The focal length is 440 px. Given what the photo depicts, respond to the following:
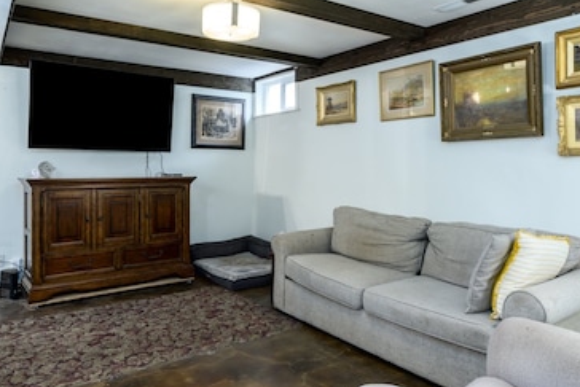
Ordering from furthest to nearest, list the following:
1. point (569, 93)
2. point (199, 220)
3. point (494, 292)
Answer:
point (199, 220) > point (569, 93) > point (494, 292)

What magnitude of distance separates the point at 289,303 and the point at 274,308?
235mm

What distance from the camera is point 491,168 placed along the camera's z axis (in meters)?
3.37

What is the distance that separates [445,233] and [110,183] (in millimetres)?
2901

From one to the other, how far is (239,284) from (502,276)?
2.52 m

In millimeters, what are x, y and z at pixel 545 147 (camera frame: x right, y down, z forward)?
(1672, -315, 3084)

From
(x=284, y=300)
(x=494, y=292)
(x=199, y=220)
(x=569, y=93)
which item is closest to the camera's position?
(x=494, y=292)

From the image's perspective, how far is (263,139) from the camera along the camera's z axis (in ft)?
18.0

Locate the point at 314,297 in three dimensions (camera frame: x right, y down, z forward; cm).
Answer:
(17, 76, 339)

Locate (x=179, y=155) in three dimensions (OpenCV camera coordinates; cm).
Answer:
(-130, -45, 505)

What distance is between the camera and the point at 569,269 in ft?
8.91

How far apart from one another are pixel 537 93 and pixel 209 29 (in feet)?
7.16

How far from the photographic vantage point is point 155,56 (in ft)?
14.4

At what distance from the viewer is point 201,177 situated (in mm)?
5241

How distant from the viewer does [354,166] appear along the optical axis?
4360 millimetres

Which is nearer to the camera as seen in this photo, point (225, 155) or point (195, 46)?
point (195, 46)

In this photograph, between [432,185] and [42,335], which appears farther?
[432,185]

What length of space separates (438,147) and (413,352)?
169 cm

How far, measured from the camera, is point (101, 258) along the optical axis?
4031mm

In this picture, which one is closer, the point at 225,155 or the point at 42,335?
the point at 42,335

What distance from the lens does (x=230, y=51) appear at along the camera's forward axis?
13.2ft

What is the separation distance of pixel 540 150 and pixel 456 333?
144cm

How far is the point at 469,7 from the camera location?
3.20 meters
